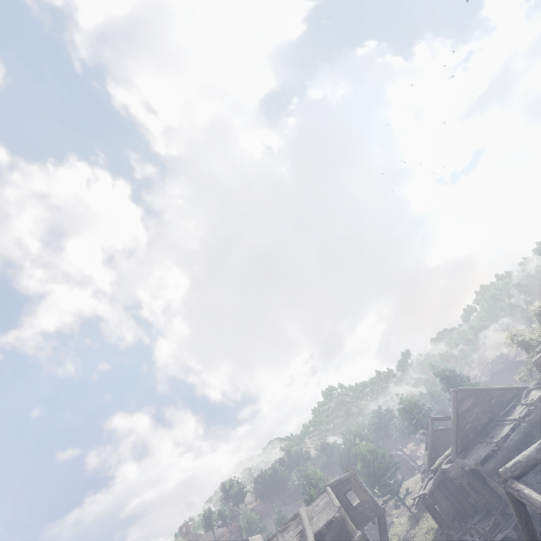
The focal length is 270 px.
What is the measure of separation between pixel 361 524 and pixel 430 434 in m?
13.9

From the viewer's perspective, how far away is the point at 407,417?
44.7 m

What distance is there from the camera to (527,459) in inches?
350

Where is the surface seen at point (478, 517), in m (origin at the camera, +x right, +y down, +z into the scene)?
(14.65, 17.45, 19.09)

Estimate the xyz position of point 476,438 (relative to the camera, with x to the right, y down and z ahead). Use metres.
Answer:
(15.35, 12.51, 20.17)

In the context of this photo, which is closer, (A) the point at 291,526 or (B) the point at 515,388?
(A) the point at 291,526

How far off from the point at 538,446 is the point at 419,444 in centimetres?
8551

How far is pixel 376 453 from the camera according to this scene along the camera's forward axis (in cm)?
3506

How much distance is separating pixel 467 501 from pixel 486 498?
4070mm

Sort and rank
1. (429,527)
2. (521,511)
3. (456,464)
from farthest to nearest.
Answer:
(429,527) → (456,464) → (521,511)

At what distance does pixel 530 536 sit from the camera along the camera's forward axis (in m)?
9.26

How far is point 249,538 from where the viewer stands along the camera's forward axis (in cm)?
3369

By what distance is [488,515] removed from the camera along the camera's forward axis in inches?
734

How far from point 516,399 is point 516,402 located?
33cm

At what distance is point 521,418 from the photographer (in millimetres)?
18266

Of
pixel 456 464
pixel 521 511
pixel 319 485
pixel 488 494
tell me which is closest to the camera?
pixel 521 511

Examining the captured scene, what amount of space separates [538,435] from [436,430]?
17.0 m

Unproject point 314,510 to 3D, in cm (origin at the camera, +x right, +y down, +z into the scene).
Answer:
(310, 1711, 1925)

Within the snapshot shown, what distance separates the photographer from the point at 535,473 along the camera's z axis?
17.9 meters

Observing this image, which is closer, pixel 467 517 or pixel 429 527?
pixel 467 517

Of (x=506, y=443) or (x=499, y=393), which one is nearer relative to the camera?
(x=506, y=443)

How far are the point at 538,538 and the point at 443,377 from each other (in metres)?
33.2

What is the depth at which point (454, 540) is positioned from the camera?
21547 mm
